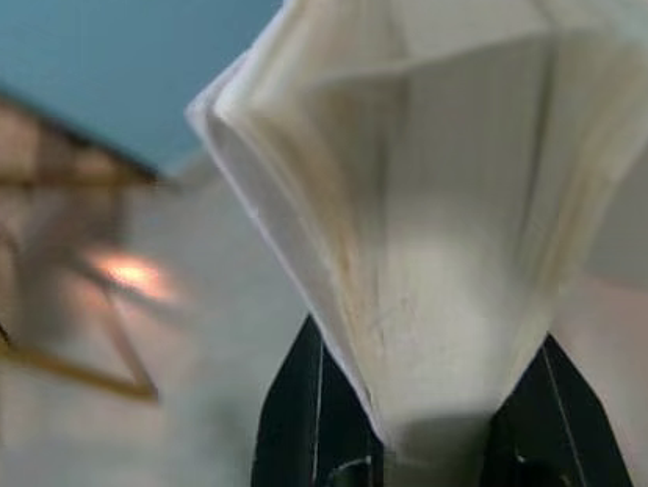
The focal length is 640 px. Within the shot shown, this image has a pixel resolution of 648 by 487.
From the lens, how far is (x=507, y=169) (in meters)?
0.06

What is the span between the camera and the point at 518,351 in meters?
0.07

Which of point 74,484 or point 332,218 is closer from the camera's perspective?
point 332,218

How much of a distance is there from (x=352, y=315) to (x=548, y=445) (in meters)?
0.03

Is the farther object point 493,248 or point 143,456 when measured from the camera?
point 143,456

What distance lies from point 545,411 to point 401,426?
1.6 cm

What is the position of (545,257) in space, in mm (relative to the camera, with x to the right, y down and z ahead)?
(22, 1, 62)

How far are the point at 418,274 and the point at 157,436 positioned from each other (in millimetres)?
896

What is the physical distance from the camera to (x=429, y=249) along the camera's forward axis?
6.1 cm

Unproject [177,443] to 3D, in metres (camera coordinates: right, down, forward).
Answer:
(-0.192, 0.262, 0.874)

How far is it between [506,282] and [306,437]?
0.085 ft

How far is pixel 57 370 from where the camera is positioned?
962 millimetres

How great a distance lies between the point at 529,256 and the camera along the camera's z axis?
0.204ft

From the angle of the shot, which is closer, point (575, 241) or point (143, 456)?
point (575, 241)

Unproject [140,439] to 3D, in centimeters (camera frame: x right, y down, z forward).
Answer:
(-24.8, 26.3, 90.0)

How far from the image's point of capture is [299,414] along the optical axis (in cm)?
6.9

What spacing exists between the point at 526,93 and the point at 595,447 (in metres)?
0.04

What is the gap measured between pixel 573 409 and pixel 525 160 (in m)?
0.03

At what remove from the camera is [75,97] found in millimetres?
809

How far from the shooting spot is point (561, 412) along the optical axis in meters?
0.07

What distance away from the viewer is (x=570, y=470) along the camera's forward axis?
0.07m
